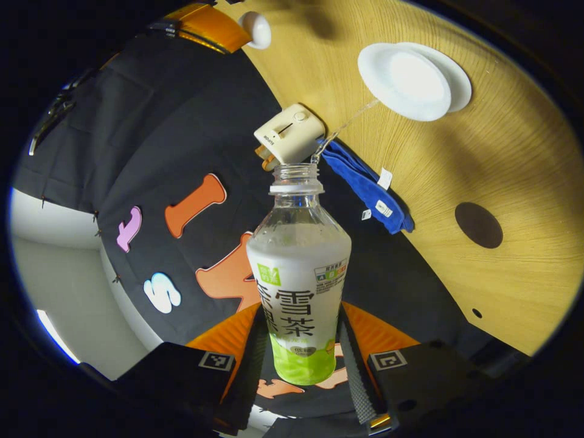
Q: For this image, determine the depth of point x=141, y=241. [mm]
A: Somewhere near 788 mm.
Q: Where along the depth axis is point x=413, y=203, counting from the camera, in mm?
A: Around 374 mm.
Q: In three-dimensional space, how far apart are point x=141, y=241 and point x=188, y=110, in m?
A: Around 0.752 m.
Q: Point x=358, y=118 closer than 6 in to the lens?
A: No.
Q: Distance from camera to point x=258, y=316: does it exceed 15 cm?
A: No.
